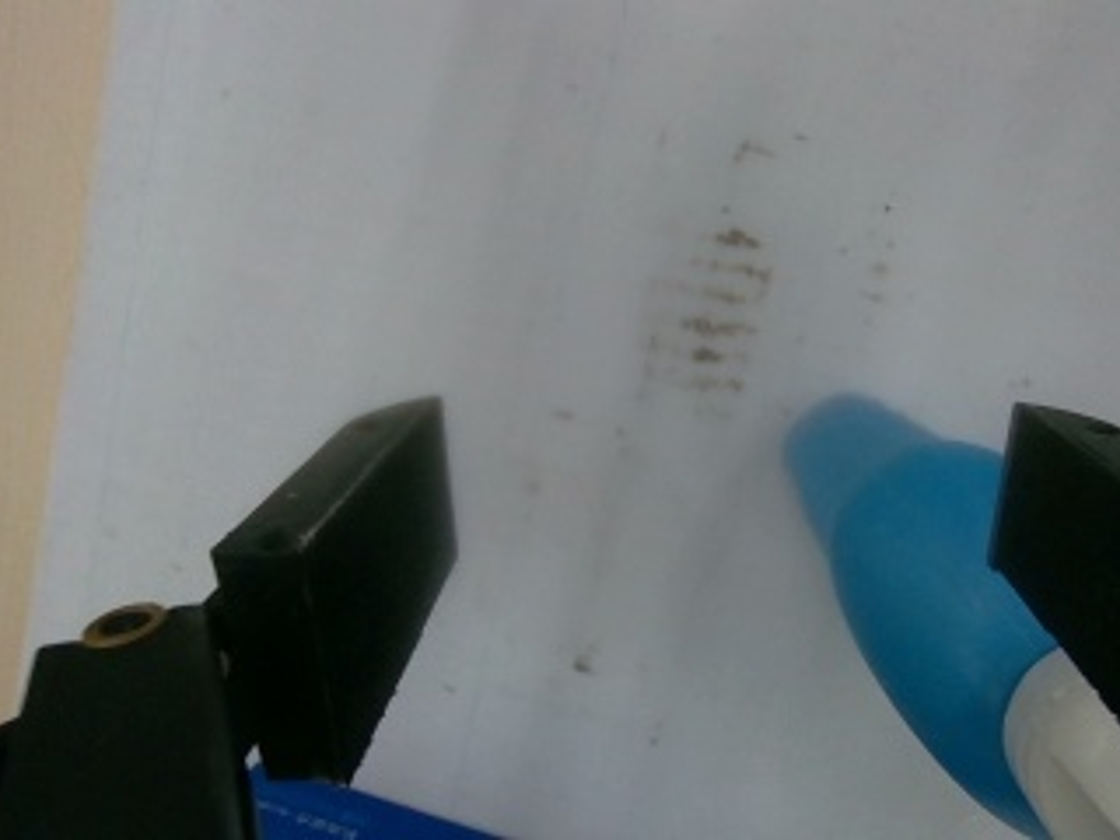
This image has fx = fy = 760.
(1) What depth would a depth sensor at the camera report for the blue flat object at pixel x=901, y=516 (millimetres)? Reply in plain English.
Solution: Maybe 149 mm.
